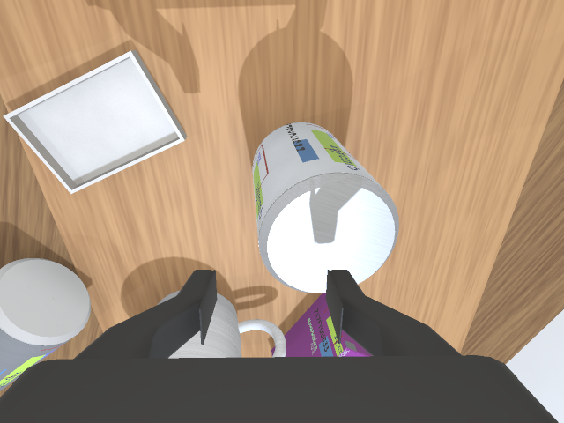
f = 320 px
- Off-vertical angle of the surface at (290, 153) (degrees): 0
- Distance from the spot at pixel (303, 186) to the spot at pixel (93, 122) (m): 0.17
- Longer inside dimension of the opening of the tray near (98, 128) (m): 0.09
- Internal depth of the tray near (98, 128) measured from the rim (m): 0.01
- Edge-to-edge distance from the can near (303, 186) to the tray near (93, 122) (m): 0.05
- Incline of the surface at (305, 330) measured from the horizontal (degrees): 90
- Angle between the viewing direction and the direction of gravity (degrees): 29
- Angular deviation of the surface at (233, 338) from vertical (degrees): 4
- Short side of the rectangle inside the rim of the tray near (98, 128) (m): 0.06
